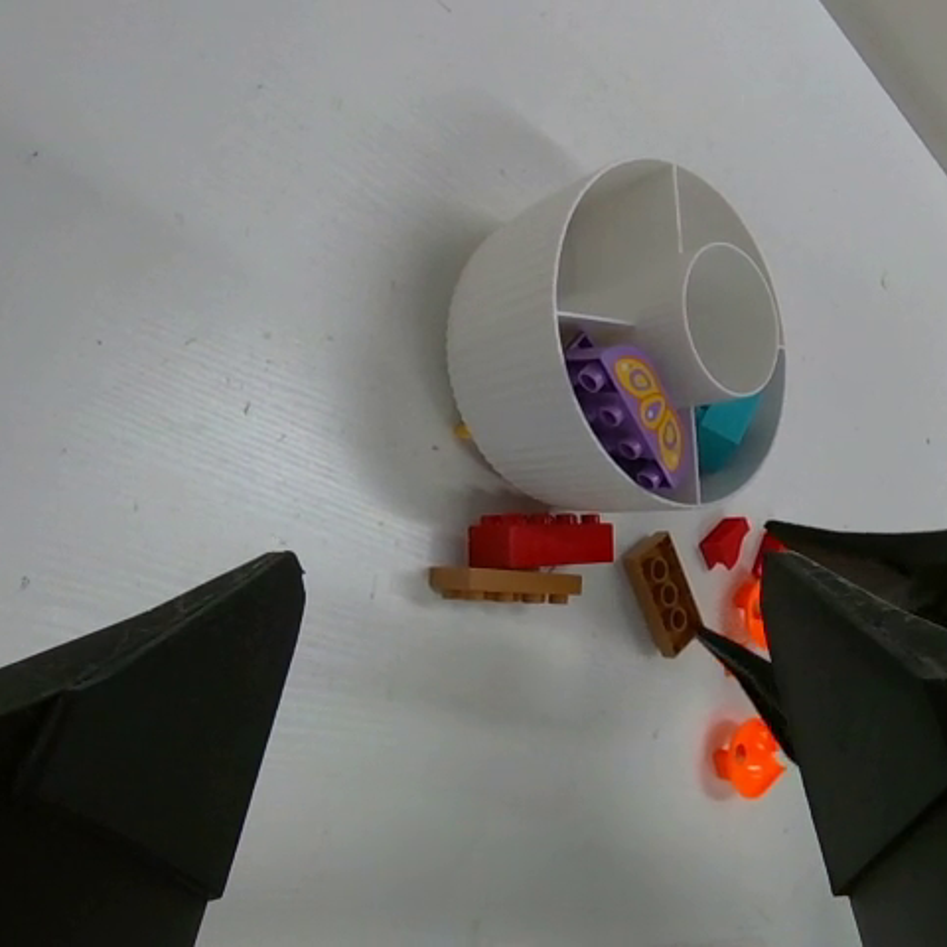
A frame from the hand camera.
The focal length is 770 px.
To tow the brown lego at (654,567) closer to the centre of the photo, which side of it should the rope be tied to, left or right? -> left
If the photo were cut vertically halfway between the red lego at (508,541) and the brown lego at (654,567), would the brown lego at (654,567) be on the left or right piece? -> right
